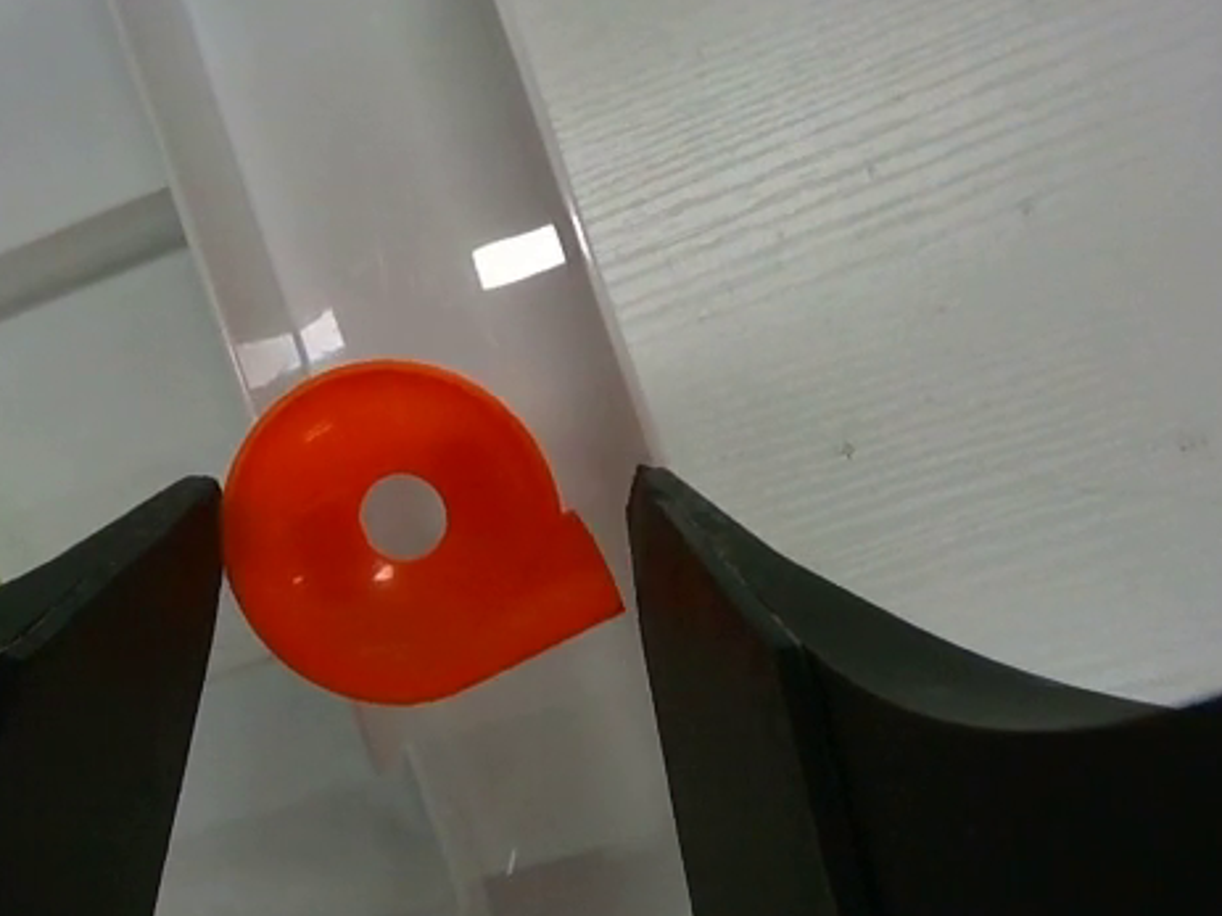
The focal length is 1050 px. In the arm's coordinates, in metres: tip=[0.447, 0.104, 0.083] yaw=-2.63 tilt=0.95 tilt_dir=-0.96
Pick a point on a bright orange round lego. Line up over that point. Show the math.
Bright orange round lego: at (370, 624)
Spot straight below the gripper: (425, 496)
Error right in the image ≈ -0.006 m
Error up in the image ≈ -0.017 m
Image right, in the arm's axes = (cos(yaw), sin(yaw)) = (cos(-2.63), sin(-2.63)) = (-0.872, -0.490)
Image up, in the arm's axes = (-sin(yaw), cos(yaw)) = (0.490, -0.872)
Move = error right × image right + error up × image up = -0.006 × (-0.872, -0.490) + (-0.017) × (0.490, -0.872) = (-0.003, 0.018) m
Goal = tip + move = (0.447, 0.104) + (-0.003, 0.018) = (0.444, 0.122) m
Length of the move = √((-0.003)² + 0.018²) = 0.018 m
Already lined up (within 0.02 m)? 0.018 < 0.02, so yes
